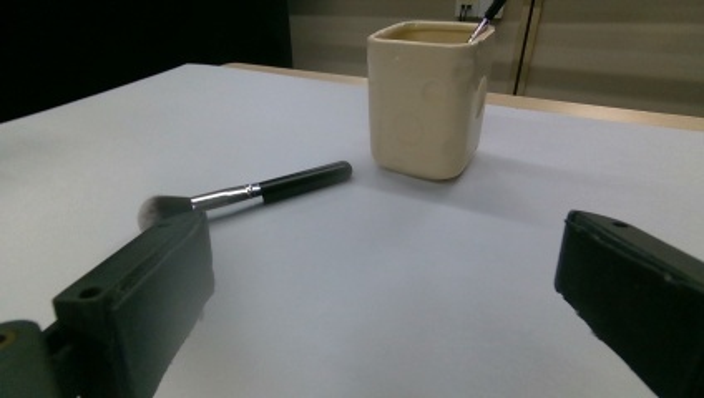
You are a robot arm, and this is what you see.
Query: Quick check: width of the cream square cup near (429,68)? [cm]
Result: 8.8 cm
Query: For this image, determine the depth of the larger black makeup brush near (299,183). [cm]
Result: 28.8 cm
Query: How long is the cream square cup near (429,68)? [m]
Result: 0.133 m
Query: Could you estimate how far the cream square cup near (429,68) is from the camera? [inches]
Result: 9.6 in
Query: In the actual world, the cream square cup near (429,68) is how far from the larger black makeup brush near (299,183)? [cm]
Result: 12.8 cm
